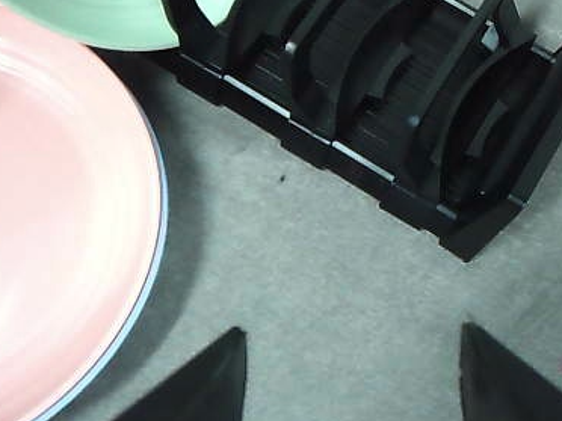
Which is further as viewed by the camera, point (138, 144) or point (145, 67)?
point (145, 67)

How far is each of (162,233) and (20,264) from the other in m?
0.07

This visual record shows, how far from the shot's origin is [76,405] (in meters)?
0.30

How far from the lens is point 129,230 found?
30.2 cm

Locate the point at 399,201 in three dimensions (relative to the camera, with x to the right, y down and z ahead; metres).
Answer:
(0.055, -0.004, 0.313)

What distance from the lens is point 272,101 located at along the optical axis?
316 mm

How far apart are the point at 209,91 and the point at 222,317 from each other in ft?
0.36

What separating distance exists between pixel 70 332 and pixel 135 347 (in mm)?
28

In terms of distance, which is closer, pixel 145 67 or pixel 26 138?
pixel 26 138

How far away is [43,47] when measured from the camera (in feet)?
1.05

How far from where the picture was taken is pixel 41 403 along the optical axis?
26.9 cm

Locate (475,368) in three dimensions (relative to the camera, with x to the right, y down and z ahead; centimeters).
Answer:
(3.0, 2.5, 10.4)

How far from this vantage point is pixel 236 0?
0.32 meters

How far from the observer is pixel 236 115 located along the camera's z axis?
340 millimetres

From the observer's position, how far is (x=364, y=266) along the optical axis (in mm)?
317

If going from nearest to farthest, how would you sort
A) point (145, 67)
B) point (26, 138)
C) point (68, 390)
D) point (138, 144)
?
point (68, 390) → point (138, 144) → point (26, 138) → point (145, 67)

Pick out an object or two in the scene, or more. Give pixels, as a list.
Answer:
- rack (417, 98)
